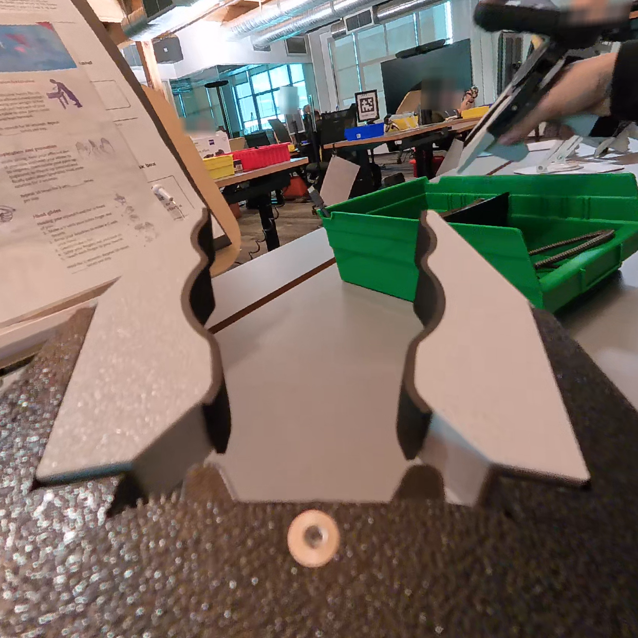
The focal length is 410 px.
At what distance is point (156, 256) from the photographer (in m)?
0.106

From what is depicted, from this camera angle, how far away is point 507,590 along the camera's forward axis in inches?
2.03

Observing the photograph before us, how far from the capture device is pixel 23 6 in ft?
1.216

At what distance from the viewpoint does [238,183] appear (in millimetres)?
2118

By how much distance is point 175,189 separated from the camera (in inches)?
16.16

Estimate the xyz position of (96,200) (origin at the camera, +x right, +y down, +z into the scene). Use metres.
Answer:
(-0.201, -0.111, 0.360)

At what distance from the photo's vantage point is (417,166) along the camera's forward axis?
13.691 ft

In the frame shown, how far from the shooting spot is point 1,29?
343 mm

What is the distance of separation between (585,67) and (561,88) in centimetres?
2.8

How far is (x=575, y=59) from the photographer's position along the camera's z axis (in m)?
0.405

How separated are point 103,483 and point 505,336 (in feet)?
0.246

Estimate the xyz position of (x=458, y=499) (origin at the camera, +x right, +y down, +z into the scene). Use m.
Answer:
(0.023, 0.029, 0.075)

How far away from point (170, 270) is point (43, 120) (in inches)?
14.47

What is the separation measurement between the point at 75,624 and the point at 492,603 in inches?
1.74

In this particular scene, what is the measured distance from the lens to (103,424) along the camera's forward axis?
70 mm

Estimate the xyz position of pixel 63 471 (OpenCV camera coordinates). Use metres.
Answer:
(-0.037, 0.021, 0.065)

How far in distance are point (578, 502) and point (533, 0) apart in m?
1.195
